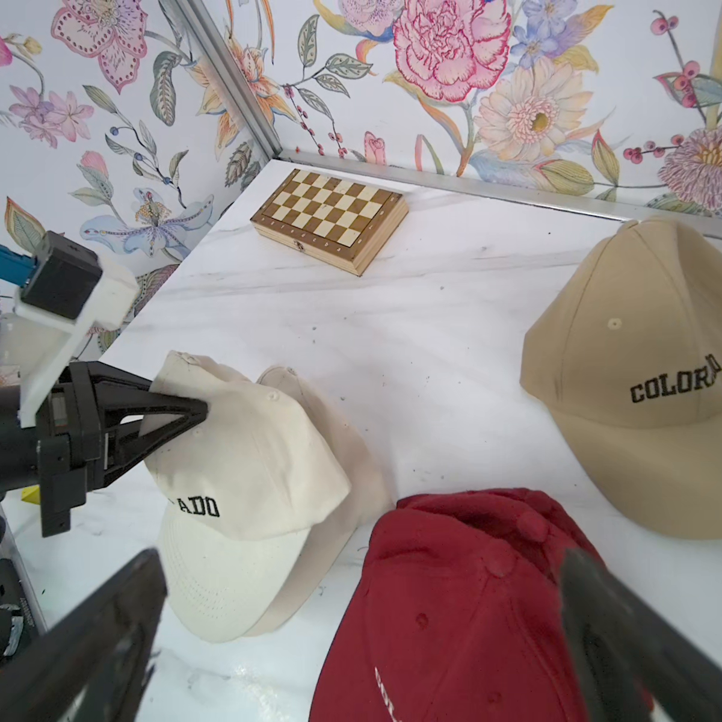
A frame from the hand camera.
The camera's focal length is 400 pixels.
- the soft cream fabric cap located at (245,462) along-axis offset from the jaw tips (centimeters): 16
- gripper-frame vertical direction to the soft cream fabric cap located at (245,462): down
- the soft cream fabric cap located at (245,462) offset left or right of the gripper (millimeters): left by 83
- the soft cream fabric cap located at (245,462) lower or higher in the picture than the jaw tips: higher
